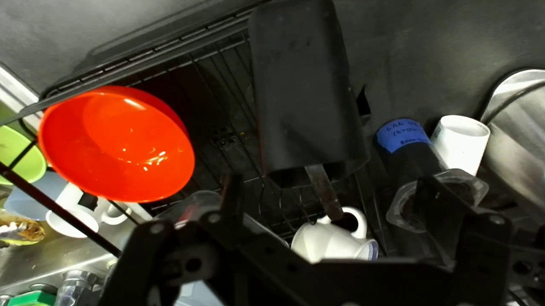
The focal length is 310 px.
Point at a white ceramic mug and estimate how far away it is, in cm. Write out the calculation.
Location: (322, 241)
Edge pixels: (293, 236), (366, 233)
Size in the image = sqrt((366 - 293)**2 + (236 - 233)**2) = 73 px
True size ~ 10.0 cm
Depth = focal length * true size / size in the image = 310 * 10.0 / 73 = 42.5 cm
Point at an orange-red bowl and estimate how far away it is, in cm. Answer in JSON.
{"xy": [114, 143], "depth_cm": 34.3}
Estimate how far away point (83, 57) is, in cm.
33.2
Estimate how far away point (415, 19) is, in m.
0.326
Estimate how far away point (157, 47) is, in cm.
32.2
